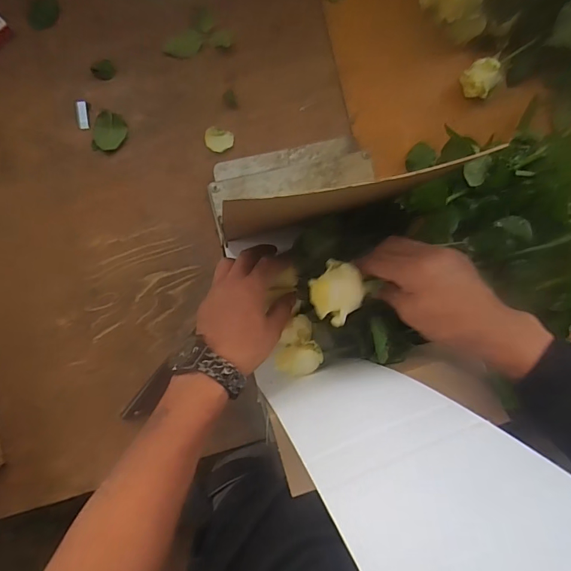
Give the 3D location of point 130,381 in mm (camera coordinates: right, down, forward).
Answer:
(-198, 122, 521)

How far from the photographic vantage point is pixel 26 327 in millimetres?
505

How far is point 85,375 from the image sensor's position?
0.517 m

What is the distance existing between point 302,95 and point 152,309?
0.349m

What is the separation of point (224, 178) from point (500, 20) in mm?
434

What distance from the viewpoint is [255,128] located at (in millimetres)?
546

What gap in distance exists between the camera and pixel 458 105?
0.591m

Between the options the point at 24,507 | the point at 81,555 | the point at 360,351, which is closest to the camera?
the point at 81,555

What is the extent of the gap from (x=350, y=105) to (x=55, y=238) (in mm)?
428

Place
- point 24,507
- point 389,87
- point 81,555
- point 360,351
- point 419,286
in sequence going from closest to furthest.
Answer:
point 81,555 < point 419,286 < point 360,351 < point 24,507 < point 389,87

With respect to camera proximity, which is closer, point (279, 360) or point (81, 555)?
point (81, 555)

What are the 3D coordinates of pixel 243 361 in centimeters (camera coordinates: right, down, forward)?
(-3.8, 6.9, 37.0)

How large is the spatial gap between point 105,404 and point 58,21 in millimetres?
491

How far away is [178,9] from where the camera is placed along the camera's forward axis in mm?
537

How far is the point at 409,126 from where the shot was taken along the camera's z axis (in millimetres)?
577

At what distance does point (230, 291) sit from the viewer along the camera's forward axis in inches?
15.66

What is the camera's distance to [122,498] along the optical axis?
303mm

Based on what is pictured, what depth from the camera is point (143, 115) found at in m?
0.532

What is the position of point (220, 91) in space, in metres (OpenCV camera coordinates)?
(-0.086, -0.256, 0.539)

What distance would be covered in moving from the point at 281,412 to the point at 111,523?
0.493 feet

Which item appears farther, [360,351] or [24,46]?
[24,46]

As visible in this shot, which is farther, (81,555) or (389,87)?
(389,87)

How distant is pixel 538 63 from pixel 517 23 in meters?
0.063
